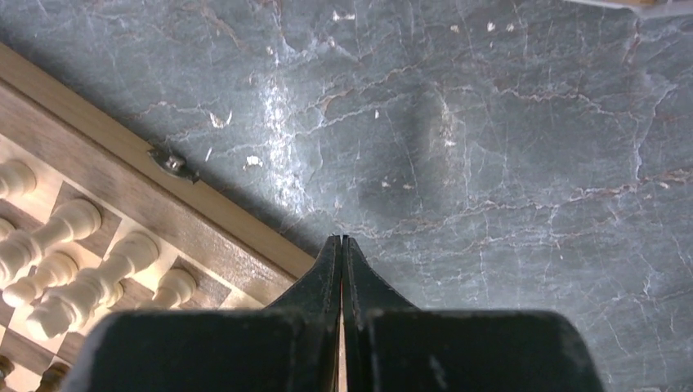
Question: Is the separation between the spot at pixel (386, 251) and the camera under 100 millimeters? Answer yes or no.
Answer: no

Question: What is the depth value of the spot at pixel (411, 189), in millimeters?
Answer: The camera is 166 millimeters from the spot at pixel (411, 189).

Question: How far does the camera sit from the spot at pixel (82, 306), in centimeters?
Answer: Roughly 12.9 centimeters from the viewpoint.

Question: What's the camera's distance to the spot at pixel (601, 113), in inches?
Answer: I'd say 5.6 inches.

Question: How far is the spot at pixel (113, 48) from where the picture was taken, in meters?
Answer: Somewhere near 0.158 meters.

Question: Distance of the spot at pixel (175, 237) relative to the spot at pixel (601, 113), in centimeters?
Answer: About 19.3 centimeters, straight-line.

